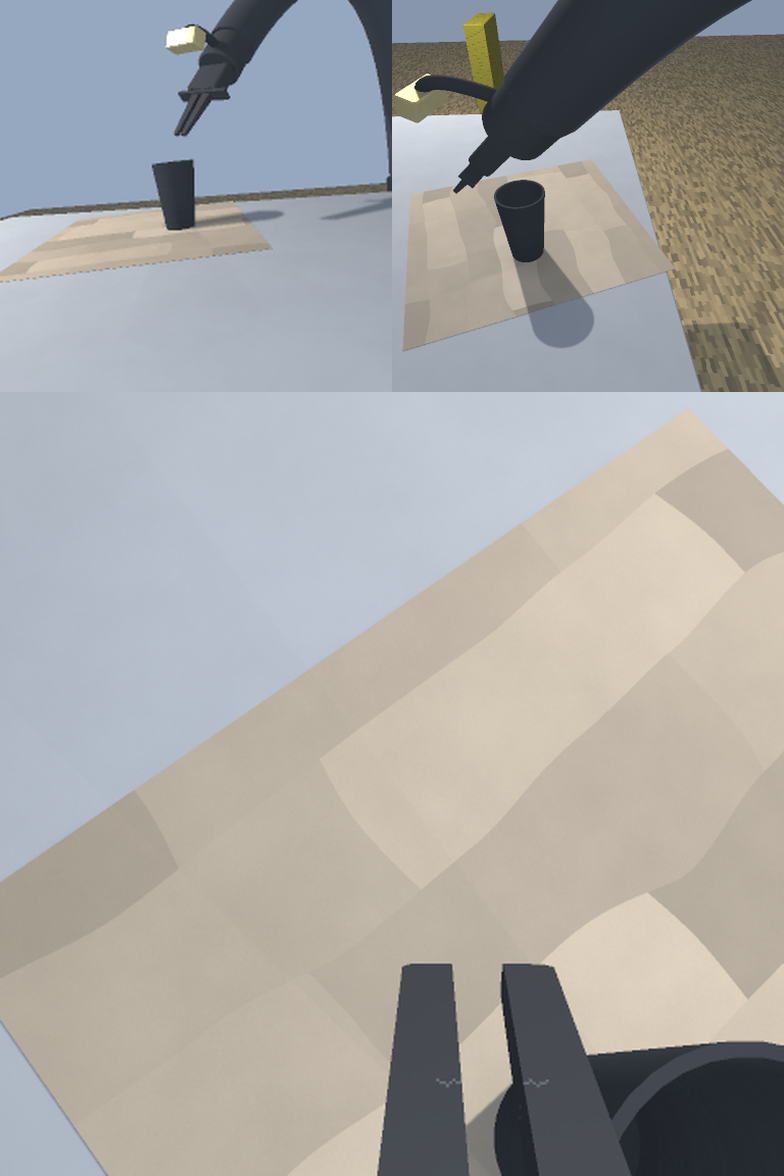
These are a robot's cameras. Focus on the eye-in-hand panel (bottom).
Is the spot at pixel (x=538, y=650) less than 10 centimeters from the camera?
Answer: no
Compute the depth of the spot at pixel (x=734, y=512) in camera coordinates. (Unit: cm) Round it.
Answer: approximately 32 centimeters
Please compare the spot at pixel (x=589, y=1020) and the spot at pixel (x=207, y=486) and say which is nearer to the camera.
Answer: the spot at pixel (x=589, y=1020)
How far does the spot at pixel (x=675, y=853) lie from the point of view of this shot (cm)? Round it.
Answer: approximately 27 centimeters
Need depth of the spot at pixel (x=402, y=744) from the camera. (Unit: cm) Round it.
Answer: approximately 27 centimeters
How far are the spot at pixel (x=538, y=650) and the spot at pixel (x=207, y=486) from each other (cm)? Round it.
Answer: approximately 14 centimeters
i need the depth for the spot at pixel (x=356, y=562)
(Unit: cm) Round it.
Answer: approximately 29 centimeters
